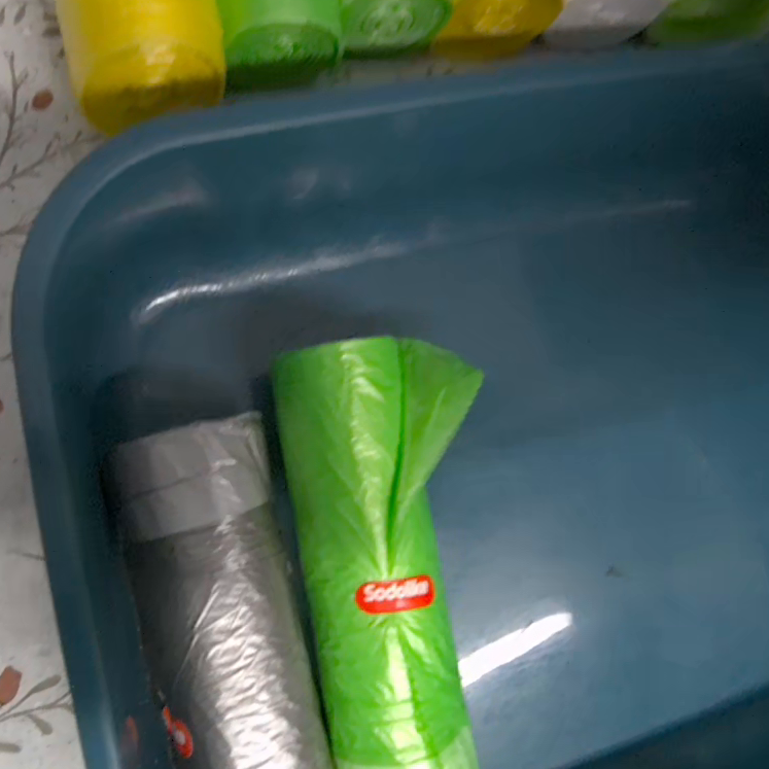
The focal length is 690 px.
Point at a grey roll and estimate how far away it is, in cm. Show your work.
Position in the image: (195, 487)
Endpoints: (168, 713), (313, 682)
Span in pixels = √((313 − 168)² + (713 − 682)²) = 148 px
Actual span ≈ 4.2 cm
Distance = focal length × actual span / span in pixels = 690 × 4.2 / 148 = 19.6 cm
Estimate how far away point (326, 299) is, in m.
0.248
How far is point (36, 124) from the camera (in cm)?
23.5
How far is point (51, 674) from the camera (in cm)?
22.3
